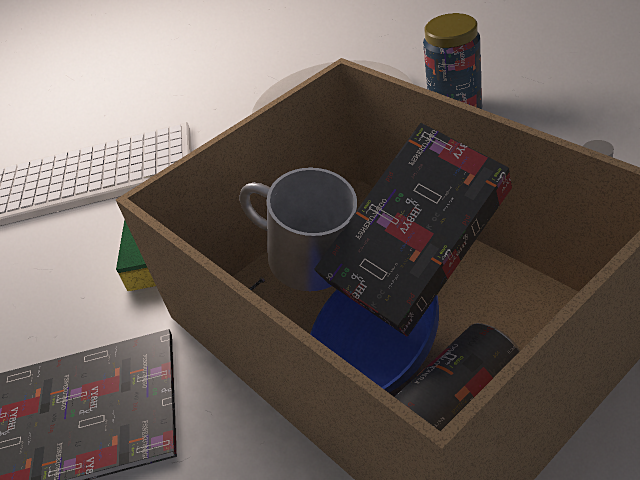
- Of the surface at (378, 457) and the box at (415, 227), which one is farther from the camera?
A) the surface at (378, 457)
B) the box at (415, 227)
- B)
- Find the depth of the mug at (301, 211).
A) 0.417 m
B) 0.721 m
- B)
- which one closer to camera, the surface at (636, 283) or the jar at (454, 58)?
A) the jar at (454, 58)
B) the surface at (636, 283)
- B)
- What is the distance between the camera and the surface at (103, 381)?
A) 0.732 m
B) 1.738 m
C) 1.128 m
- A)
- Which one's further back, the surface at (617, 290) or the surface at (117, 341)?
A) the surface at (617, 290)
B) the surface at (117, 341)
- B)
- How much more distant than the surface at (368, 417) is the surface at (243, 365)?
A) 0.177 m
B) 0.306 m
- A)
